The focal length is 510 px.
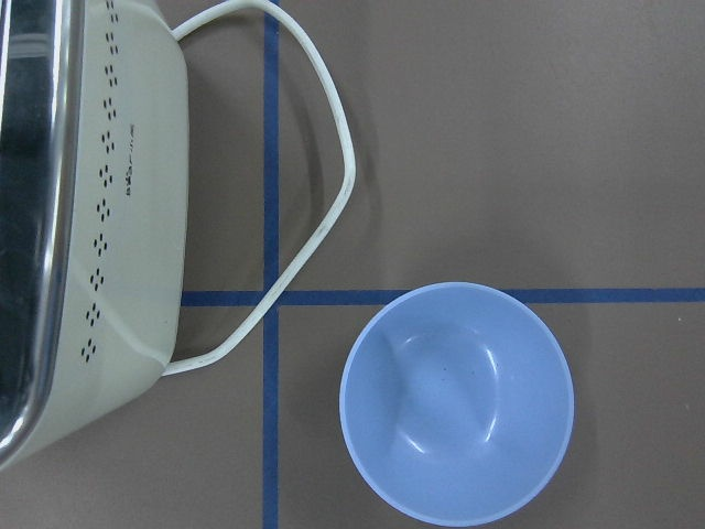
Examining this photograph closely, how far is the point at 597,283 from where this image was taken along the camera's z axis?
344 millimetres

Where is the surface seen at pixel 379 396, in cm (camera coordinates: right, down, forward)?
(1.7, 8.1, 31.8)

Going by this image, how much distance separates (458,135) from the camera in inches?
13.64

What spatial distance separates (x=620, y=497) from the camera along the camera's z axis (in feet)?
1.102

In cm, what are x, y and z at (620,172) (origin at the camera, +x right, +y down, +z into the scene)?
(18.3, -6.4, 34.9)

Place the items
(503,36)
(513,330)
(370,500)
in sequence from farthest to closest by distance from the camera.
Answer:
(503,36) → (370,500) → (513,330)

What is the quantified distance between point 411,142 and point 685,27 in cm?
21.3

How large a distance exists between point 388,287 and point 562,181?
13.9 centimetres

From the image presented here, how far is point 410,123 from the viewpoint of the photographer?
0.346 m

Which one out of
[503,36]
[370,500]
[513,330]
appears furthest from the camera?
[503,36]

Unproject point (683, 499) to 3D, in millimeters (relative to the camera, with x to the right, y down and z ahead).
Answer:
(220, 155, 337)

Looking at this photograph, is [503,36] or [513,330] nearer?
[513,330]

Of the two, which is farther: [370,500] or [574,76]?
[574,76]

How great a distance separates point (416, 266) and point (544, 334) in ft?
0.300

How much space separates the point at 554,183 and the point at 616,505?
0.217m

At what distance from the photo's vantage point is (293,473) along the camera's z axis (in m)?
0.329

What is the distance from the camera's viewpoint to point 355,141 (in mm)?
344

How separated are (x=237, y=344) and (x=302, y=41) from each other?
7.87 inches

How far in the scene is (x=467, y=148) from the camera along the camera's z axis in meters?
0.346

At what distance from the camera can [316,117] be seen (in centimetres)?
34.3

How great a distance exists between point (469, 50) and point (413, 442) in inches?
10.42

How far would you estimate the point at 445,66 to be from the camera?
34.9cm
